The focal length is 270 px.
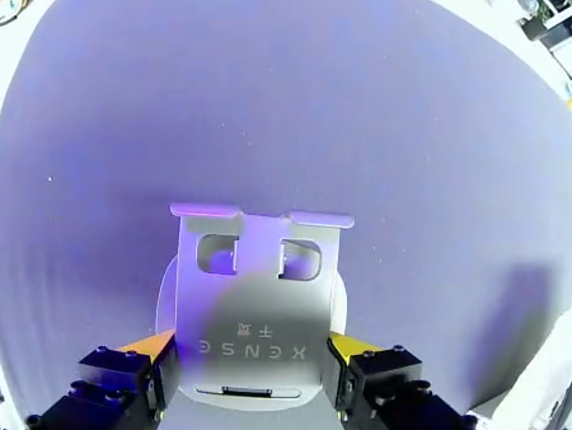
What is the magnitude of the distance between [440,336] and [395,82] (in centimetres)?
21.7

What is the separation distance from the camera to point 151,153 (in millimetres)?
161

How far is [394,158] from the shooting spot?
0.613 feet

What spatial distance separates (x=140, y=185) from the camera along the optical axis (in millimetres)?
159

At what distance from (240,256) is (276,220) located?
1.7 cm

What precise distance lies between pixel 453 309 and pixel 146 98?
298 millimetres

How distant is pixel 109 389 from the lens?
0.169 feet

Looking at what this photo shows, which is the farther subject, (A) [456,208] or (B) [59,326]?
(A) [456,208]

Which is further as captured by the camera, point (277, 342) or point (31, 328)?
point (31, 328)

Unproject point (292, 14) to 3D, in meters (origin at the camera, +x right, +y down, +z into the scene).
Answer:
(0.012, -0.169, 0.181)

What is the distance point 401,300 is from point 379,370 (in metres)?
0.136

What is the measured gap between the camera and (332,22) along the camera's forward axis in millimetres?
186

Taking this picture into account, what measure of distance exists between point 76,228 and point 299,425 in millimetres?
232

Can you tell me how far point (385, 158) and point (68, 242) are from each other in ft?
0.793

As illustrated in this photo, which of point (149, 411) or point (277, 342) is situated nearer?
point (149, 411)

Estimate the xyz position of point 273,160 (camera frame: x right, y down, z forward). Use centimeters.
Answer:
(-0.7, -3.5, 17.3)

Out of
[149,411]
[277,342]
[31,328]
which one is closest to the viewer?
[149,411]

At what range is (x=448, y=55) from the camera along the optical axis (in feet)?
0.674

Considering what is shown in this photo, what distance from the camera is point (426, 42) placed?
0.661ft

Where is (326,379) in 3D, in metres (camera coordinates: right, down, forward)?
(0.017, 0.062, 0.088)

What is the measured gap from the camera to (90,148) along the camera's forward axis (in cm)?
15.3

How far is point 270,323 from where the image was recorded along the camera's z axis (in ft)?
0.290

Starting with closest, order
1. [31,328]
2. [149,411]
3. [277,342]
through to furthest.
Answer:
[149,411] < [277,342] < [31,328]
